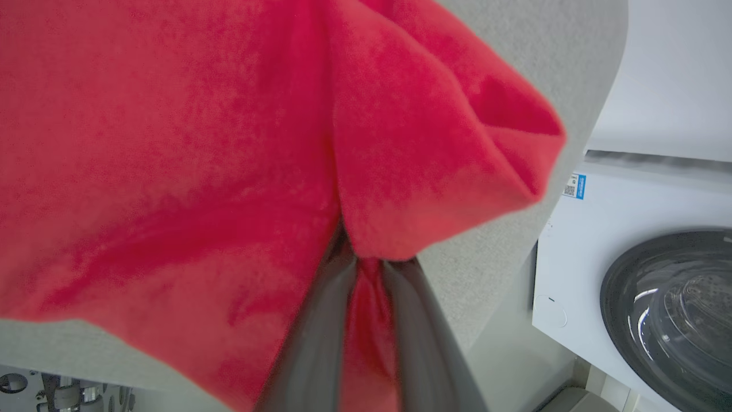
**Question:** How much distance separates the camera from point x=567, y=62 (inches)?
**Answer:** Roughly 8.1 inches from the viewpoint.

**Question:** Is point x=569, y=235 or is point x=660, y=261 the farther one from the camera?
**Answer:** Point x=569, y=235 is further.

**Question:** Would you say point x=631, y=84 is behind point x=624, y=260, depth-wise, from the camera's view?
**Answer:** no

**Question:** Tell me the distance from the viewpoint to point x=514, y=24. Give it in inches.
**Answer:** Roughly 6.6 inches.

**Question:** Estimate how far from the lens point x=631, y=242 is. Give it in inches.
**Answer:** It's 26.4 inches away.

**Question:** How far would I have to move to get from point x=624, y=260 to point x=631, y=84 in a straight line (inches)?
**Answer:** Looks like 16.1 inches.

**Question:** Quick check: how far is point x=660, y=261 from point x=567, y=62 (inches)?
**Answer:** Straight line: 27.4 inches.

